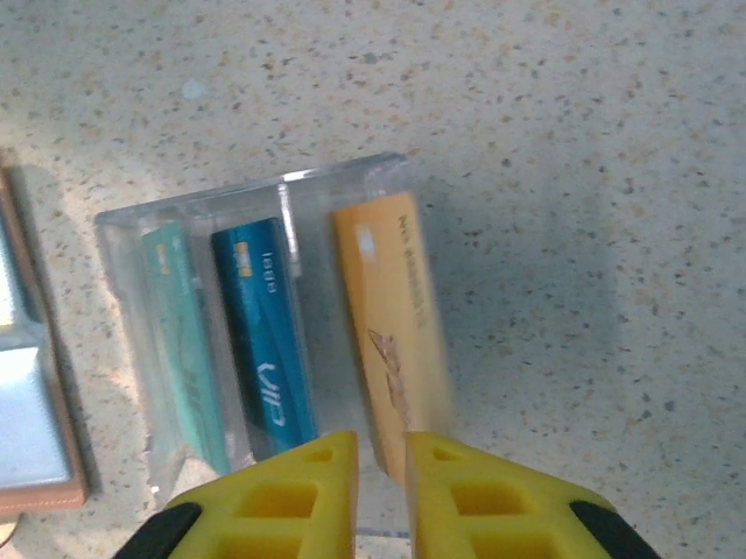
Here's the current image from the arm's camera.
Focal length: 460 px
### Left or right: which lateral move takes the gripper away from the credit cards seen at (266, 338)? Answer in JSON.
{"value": "right"}

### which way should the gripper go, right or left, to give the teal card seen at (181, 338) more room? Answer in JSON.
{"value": "right"}

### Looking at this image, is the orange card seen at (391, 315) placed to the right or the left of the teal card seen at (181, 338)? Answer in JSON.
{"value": "right"}

